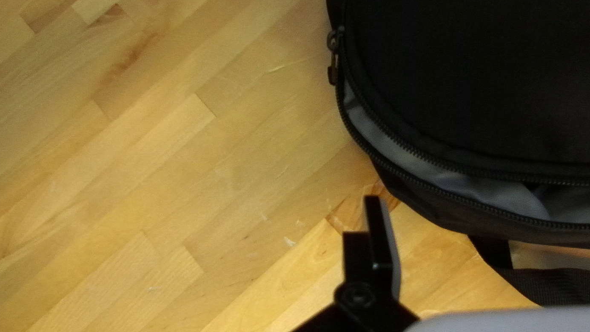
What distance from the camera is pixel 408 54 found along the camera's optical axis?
217mm

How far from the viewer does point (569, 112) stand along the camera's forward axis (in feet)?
0.623

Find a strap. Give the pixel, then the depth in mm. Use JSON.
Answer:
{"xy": [574, 284], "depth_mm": 244}

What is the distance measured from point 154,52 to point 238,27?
0.070 metres

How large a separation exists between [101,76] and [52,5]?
3.45 inches

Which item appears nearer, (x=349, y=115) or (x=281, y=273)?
(x=349, y=115)

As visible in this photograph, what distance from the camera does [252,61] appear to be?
34.8 centimetres

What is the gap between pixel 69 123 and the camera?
36.3 cm

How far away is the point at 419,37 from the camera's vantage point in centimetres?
21.8

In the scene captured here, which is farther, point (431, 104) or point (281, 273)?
point (281, 273)

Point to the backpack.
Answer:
[548, 55]

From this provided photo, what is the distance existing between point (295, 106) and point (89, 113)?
0.163m

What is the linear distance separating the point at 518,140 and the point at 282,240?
168mm

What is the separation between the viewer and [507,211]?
19.3cm

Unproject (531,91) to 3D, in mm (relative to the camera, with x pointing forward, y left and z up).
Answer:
(196, -107, 34)

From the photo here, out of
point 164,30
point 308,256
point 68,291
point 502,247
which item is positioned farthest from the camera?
point 164,30

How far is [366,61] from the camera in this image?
224mm

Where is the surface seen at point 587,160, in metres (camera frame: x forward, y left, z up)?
(0.185, -0.126, 0.003)

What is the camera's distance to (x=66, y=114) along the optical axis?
0.366 metres
